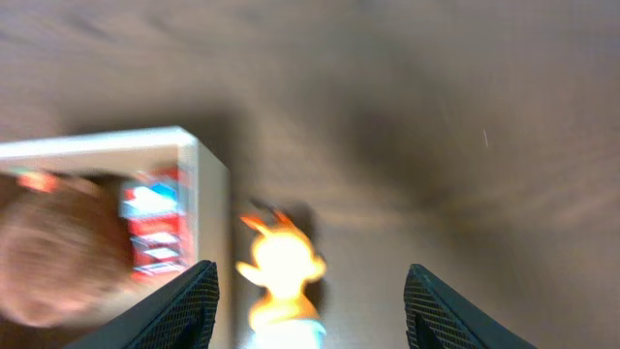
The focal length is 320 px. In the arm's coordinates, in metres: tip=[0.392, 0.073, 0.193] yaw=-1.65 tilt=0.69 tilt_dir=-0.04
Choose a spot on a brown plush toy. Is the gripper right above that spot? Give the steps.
Brown plush toy: at (65, 245)
Spot straight below the gripper: (313, 267)
Offset right in the picture ≈ -0.177 m
Offset up in the picture ≈ 0.014 m
Picture right, in the arm's axes = (cos(yaw), sin(yaw)) = (cos(-1.65), sin(-1.65)) = (-0.079, -0.997)
Picture up, in the arm's axes = (-sin(yaw), cos(yaw)) = (0.997, -0.079)
Move = offset right · picture right + offset up · picture up = -0.177 · (-0.079, -0.997) + 0.014 · (0.997, -0.079) = (0.028, 0.175) m
New position = tip + move = (0.392, 0.073) + (0.028, 0.175) = (0.420, 0.248) m
Distance to move = √(0.028² + 0.175²) = 0.177 m
Lined up (within 0.02 m)? 0.177 ≥ 0.02, so no
